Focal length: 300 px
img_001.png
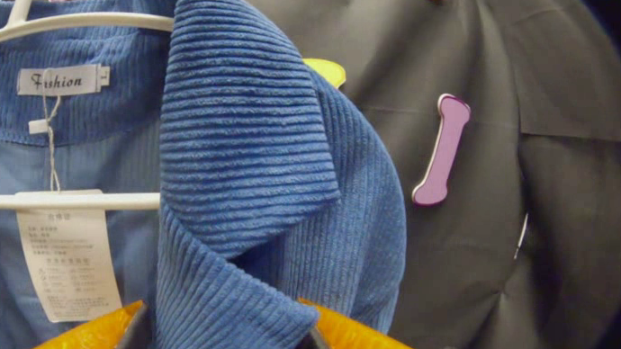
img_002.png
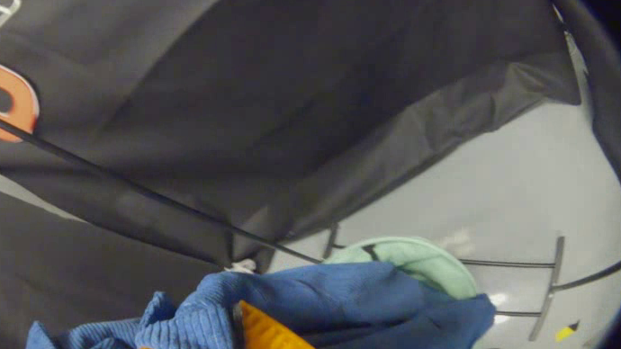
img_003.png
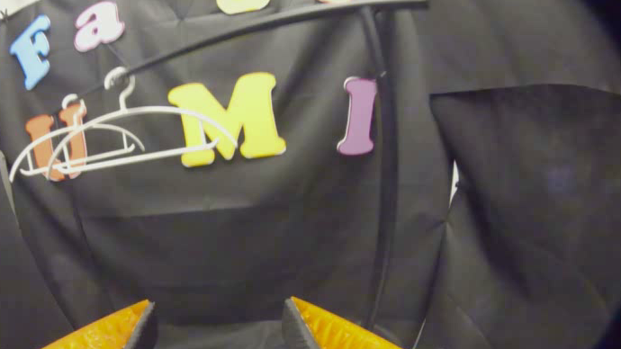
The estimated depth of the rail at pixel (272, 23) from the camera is 0.282 m.
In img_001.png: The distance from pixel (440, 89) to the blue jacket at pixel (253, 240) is 0.709 m.
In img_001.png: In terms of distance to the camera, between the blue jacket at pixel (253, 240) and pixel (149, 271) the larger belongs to pixel (149, 271).
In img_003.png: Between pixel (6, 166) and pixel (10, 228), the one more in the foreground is pixel (10, 228).
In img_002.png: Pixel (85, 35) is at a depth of 0.401 m.
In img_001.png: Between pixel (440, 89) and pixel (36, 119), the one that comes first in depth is pixel (36, 119).
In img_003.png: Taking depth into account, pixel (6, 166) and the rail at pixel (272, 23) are 1.316 m apart.
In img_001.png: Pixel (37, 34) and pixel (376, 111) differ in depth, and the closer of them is pixel (37, 34).
